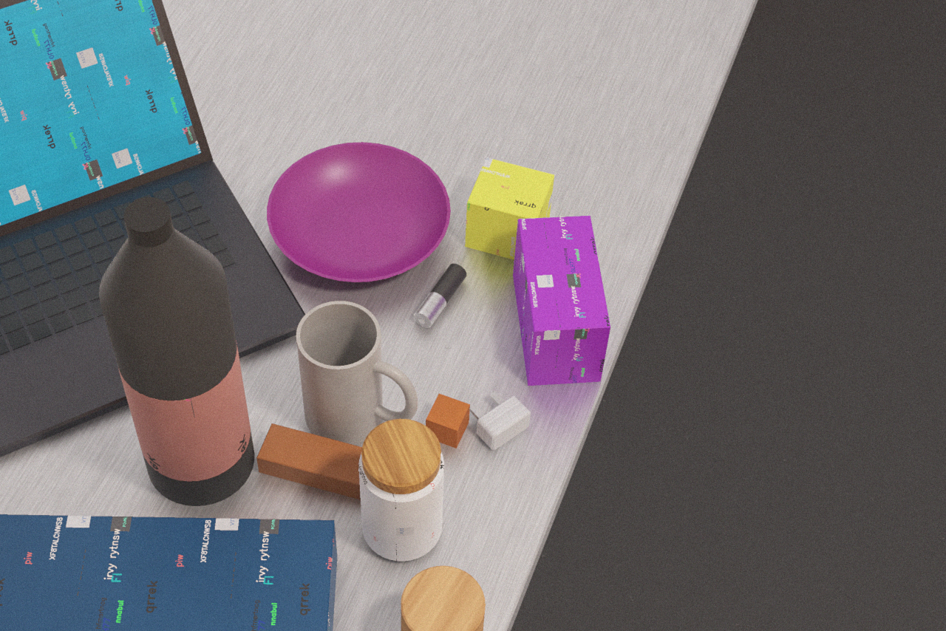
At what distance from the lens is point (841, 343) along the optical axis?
7.271 ft

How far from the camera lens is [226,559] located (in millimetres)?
1100

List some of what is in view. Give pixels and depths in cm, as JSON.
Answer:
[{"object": "block", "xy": [448, 420], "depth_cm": 121.9}, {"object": "bowl", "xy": [358, 212], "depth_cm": 138.1}]

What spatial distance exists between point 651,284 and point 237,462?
47.14 inches

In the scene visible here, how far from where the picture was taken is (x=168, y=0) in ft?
5.086

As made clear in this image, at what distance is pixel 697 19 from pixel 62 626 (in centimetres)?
90.2

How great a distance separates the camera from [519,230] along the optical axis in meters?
1.274

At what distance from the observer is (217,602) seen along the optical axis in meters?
1.080

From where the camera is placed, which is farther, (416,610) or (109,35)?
(109,35)

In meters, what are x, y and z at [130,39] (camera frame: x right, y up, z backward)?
(-0.309, 0.249, -1.335)

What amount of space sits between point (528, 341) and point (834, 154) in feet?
4.404

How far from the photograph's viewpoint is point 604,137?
57.25 inches

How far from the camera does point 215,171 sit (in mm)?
1394

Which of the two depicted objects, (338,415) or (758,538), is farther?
(758,538)

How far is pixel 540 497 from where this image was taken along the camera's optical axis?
121.1cm

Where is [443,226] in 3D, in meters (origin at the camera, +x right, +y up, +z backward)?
(-0.027, 0.081, -1.342)

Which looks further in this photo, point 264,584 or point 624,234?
point 624,234

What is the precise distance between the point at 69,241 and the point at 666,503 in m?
1.002
